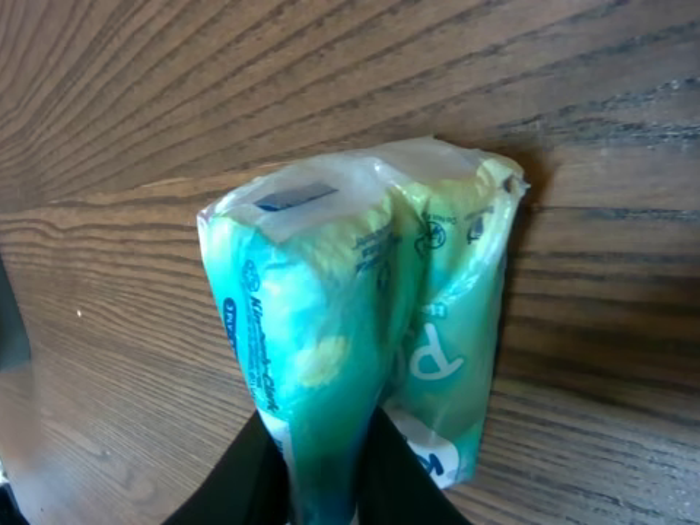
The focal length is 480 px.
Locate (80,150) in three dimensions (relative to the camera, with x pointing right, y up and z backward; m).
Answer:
(-0.116, 0.048, -0.197)

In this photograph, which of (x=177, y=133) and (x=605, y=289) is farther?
(x=177, y=133)

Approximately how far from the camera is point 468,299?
0.084 metres

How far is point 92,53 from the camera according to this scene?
0.551ft

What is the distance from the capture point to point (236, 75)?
0.125 metres

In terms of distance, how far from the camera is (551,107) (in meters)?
0.081

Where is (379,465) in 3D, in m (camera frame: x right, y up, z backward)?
(0.004, -0.030, -0.070)

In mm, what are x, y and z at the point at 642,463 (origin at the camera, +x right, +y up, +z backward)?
(54, -37, -90)

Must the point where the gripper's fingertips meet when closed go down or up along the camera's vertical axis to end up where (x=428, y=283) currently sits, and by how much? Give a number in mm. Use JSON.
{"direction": "up", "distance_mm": 30}

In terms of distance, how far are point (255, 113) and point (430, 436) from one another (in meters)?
0.090

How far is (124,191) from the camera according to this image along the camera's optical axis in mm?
183

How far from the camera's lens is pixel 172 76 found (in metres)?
0.142

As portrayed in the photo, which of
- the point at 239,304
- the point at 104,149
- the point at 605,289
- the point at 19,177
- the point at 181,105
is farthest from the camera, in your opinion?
the point at 19,177

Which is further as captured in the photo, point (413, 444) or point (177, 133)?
point (177, 133)

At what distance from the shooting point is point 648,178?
0.250 feet

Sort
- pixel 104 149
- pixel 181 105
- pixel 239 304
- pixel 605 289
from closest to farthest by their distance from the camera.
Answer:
pixel 239 304 → pixel 605 289 → pixel 181 105 → pixel 104 149

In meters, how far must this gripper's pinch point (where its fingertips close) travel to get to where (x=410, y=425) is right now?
0.019

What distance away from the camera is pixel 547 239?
88 mm

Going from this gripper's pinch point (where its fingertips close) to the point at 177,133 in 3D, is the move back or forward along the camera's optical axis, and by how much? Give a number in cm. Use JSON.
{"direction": "forward", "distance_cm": 5.4}

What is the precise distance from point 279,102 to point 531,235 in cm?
6.9

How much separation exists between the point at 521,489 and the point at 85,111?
0.198 m

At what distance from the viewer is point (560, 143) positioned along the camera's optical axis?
0.270 feet

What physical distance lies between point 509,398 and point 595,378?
0.019 metres

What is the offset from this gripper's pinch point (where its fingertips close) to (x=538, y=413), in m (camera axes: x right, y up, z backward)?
(0.045, 0.003, -0.005)

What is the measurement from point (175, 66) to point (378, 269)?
0.361 feet
